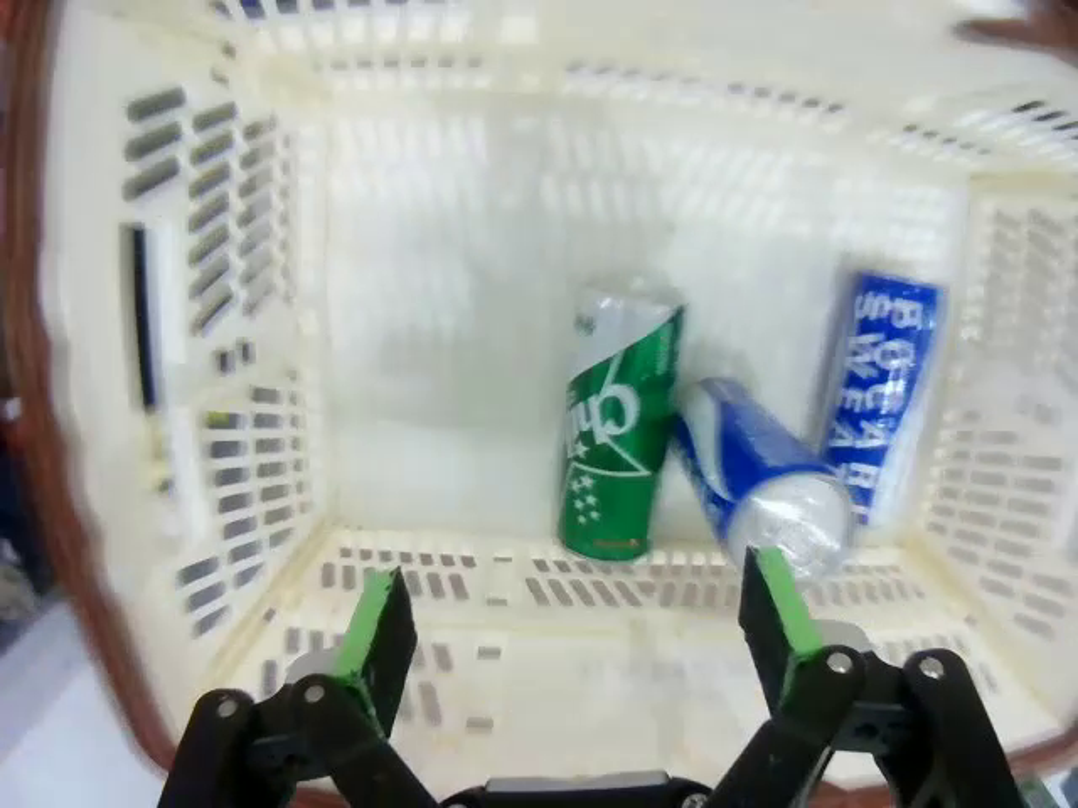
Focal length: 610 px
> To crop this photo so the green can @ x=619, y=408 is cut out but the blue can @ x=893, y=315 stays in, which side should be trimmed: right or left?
left
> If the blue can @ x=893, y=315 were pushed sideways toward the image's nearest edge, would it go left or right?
right
